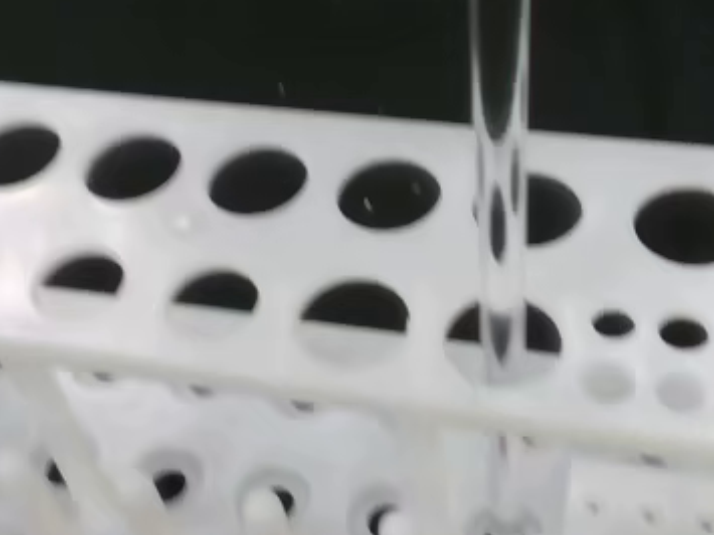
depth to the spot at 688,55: 39.5 cm.
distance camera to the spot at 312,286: 23.9 cm.
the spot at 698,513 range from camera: 28.0 cm.
